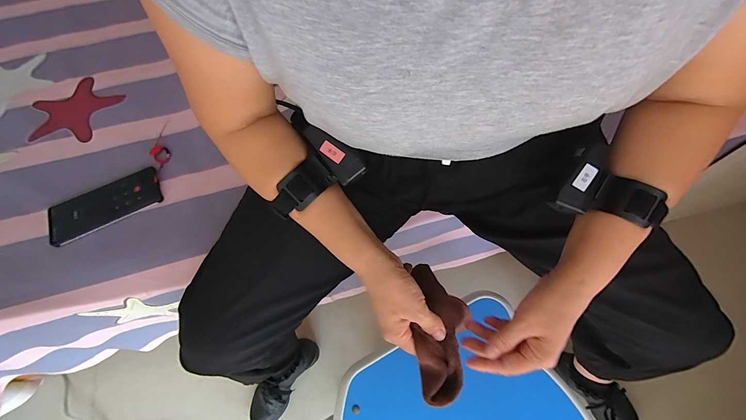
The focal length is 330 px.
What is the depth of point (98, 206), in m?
0.517
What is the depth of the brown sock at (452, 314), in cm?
36.0
